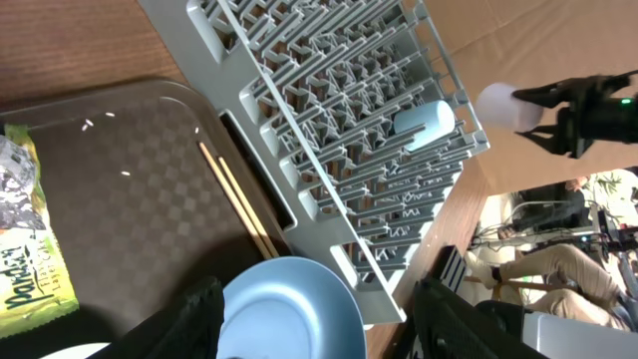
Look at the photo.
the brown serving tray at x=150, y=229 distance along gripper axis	0.169 meters
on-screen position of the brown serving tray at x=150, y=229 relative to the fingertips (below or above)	above
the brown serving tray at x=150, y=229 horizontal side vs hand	left
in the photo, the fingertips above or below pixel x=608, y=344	above
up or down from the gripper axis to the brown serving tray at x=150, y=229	down
